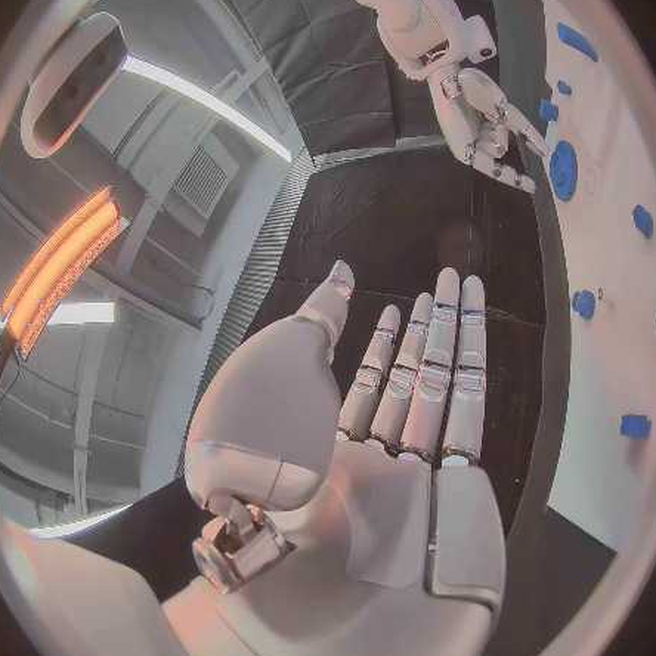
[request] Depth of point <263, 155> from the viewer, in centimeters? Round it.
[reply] 214 centimeters.
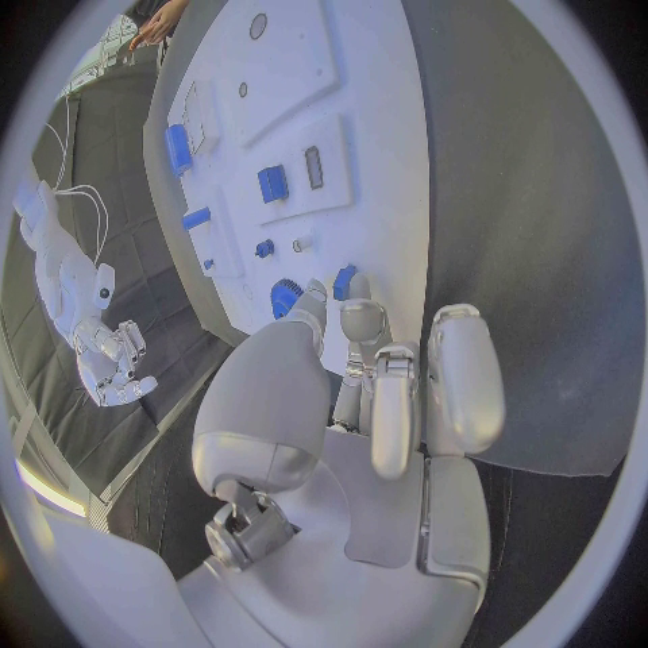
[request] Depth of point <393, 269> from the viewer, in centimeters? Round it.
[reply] 13 centimeters.
